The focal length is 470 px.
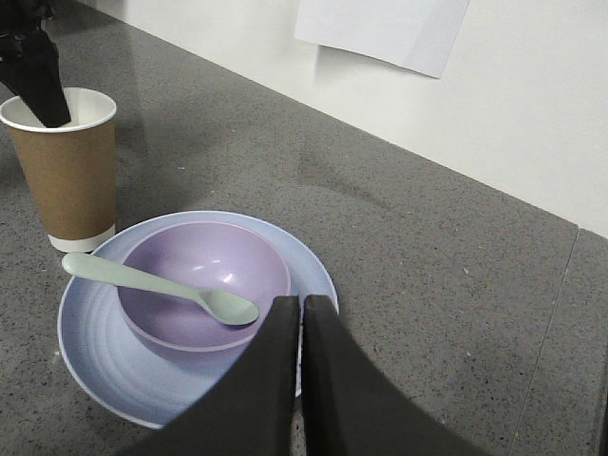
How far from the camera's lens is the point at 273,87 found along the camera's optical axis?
2.557ft

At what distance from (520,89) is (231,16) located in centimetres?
45.1

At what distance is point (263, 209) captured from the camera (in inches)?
21.29

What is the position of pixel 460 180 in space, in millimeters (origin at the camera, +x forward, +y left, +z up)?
(648, -208, 43)

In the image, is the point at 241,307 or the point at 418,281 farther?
the point at 418,281

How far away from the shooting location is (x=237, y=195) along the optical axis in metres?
0.554

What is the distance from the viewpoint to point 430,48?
59.8 centimetres

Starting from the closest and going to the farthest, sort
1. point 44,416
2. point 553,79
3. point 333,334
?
1. point 333,334
2. point 44,416
3. point 553,79

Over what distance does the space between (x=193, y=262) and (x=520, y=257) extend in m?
0.361

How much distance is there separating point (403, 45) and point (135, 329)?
1.559 feet

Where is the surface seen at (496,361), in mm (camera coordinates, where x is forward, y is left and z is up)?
(424, -167, -132)

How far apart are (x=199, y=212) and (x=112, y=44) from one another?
0.510m

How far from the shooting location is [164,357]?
0.344m

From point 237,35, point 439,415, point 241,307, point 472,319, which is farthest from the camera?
point 237,35

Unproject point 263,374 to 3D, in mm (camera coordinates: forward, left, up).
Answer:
(80, 7, -27)

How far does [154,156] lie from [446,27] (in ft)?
1.279

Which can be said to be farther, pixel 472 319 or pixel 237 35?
pixel 237 35

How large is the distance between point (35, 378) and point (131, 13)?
742 millimetres

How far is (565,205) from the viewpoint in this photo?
606 millimetres

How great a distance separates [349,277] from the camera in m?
0.475

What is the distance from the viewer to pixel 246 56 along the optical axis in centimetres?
78.0

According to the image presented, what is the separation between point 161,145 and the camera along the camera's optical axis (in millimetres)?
609

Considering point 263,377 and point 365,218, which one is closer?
point 263,377
